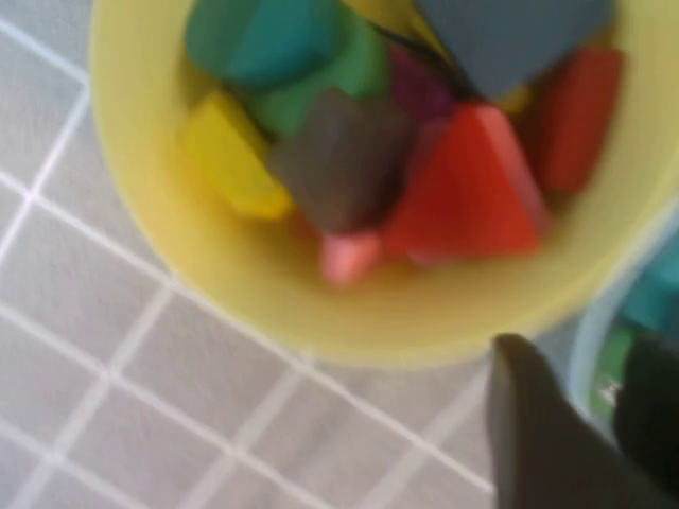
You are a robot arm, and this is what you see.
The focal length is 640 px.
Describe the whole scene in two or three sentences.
A yellow bowl holding a mix of colorful pieces, including red, yellow, green, teal and dark ones, sits on a grey surface with a grid of pale lines. Part of another container with green and teal contents shows at the right edge. Dark gripper fingers reach in from the lower right.
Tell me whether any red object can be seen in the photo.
Yes, there is.
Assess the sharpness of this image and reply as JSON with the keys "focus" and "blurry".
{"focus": "soft", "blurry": true}
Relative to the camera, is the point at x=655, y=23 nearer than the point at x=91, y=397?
Yes.
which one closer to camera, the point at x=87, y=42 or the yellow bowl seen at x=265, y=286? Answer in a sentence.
Comparing the point at x=87, y=42 with the yellow bowl seen at x=265, y=286, the nearer to the camera is the yellow bowl seen at x=265, y=286.
